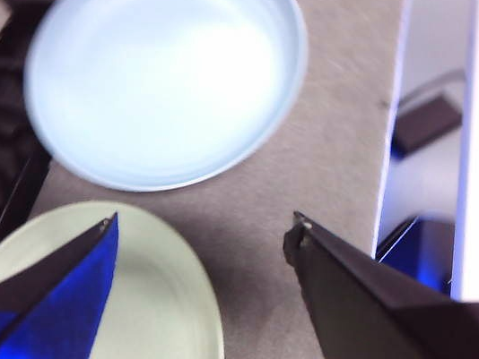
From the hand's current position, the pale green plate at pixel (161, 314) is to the left.
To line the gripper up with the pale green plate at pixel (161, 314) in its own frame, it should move 3.0cm left and 13.8cm down.
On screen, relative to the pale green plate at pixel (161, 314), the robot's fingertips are higher.
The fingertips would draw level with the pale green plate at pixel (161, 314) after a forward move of 10.9cm.
